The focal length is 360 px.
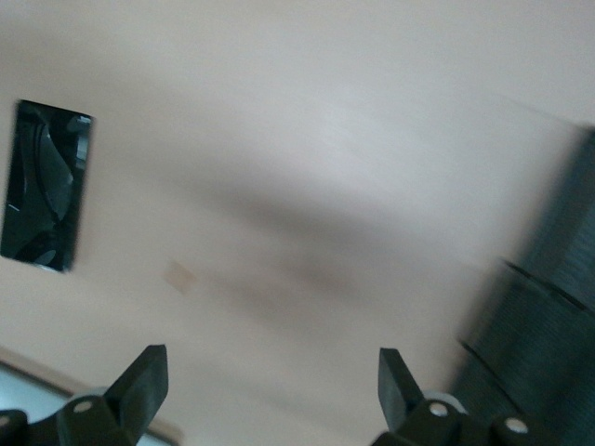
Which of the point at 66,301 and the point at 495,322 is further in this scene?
the point at 66,301

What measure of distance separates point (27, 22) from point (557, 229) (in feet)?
1.649

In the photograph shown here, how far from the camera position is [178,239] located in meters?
0.352

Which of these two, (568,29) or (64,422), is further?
(568,29)

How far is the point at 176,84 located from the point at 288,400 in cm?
33.2

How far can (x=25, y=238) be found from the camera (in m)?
0.361

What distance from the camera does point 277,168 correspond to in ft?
1.099

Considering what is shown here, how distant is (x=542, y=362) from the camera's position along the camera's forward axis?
0.237 metres

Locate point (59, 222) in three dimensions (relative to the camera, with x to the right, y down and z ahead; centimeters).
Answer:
(-24.0, -0.2, 35.6)

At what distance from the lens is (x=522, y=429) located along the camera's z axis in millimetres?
93

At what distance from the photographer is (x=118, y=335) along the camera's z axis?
375mm

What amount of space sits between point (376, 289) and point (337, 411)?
13.8 cm

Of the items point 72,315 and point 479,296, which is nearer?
point 479,296

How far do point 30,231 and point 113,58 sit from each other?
0.630 ft

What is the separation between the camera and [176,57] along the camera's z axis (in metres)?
0.325

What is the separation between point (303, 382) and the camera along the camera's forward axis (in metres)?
0.368

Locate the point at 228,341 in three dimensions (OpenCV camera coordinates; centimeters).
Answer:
(-7.3, 12.0, 36.6)

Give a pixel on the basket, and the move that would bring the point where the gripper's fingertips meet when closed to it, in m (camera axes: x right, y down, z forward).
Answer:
[548,344], offset (0.175, 0.020, 0.072)
